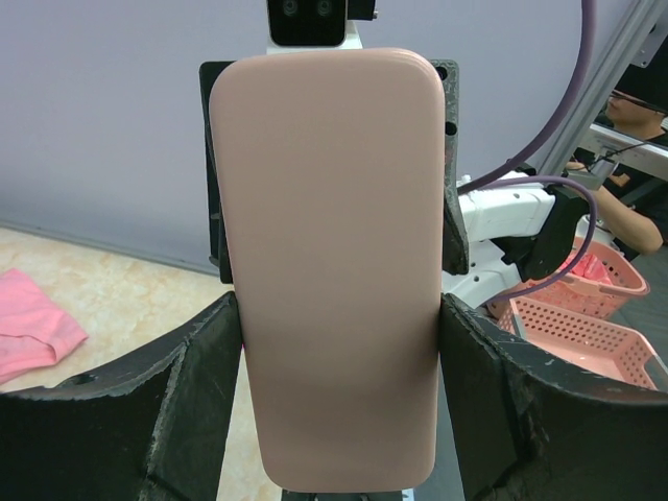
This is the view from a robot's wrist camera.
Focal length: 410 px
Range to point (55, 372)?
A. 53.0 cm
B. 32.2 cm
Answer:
A
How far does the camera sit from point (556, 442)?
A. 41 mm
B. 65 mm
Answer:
B
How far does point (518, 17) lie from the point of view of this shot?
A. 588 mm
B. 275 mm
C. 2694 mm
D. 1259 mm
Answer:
A
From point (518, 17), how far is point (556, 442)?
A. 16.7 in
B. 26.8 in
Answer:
B
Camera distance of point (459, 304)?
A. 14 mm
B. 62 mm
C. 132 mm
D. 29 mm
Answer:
C
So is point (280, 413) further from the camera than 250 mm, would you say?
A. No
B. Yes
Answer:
A
